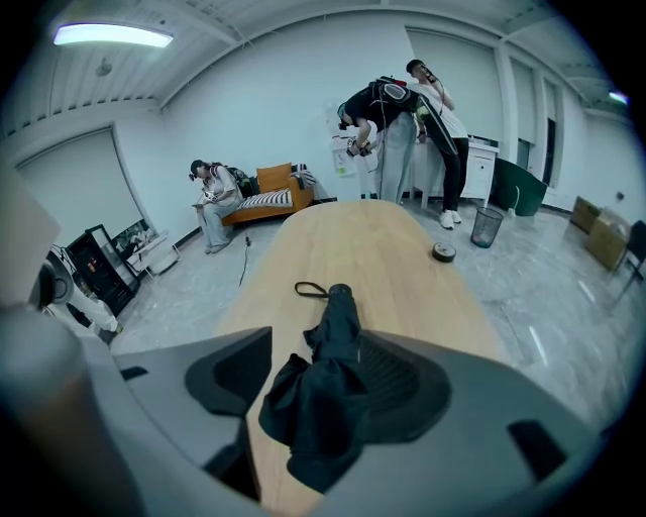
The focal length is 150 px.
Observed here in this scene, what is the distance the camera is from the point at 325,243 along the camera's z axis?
0.440 metres

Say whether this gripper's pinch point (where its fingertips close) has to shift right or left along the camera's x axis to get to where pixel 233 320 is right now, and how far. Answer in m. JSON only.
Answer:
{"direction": "left", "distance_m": 0.156}

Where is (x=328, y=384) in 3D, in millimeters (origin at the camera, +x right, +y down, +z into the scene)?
(15, 119, 122)

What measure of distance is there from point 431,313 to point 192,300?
60.07 inches

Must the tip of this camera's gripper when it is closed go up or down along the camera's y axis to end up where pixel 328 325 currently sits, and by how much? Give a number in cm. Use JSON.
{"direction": "down", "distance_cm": 3.4}

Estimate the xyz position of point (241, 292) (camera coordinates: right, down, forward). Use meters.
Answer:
(-0.172, 0.078, 0.344)

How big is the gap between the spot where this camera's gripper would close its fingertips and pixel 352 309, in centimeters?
12.2

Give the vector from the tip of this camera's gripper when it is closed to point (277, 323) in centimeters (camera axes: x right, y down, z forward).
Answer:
(-5.8, 6.2, 15.4)

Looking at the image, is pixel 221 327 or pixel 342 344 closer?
pixel 342 344

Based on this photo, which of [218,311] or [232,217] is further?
[232,217]

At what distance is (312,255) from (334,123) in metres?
1.794

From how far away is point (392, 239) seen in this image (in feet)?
1.279

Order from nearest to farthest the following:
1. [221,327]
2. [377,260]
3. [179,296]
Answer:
[221,327] → [377,260] → [179,296]

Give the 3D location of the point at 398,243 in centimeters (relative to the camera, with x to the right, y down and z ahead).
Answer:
(22.2, -4.2, 36.9)

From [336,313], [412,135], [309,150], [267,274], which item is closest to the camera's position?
[336,313]

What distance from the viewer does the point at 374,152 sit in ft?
5.336

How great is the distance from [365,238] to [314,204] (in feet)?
6.436

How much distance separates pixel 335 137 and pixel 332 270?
5.876 feet

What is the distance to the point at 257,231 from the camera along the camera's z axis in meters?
1.872

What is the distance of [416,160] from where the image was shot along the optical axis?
4.729 ft

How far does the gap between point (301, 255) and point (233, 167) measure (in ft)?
8.028

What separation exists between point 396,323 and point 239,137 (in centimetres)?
267.9

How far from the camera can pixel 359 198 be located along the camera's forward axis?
176.7 cm

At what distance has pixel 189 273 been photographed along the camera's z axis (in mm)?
1462

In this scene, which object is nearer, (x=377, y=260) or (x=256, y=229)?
(x=377, y=260)

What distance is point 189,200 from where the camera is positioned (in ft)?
7.807

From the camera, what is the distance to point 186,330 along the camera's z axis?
83.3 centimetres
